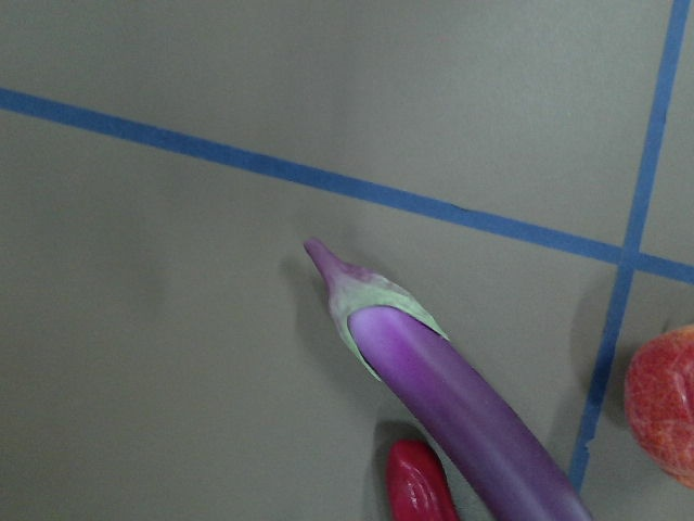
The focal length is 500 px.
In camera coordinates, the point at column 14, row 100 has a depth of 24 cm.
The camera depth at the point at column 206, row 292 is 25 cm.
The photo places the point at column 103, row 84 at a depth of 24 cm.
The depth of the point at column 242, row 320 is 25 cm.
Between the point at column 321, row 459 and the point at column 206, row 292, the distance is 10 cm.
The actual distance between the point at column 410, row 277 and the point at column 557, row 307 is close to 8 cm.
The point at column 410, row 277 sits 26 cm from the camera.
